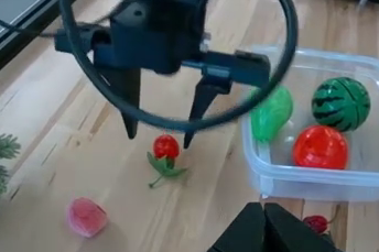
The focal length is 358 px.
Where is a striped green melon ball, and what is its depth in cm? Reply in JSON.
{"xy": [341, 102], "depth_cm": 36.3}
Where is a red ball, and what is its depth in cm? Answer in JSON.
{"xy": [321, 146], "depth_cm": 33.9}
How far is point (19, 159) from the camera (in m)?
0.332
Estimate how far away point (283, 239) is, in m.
0.080
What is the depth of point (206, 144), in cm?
37.6
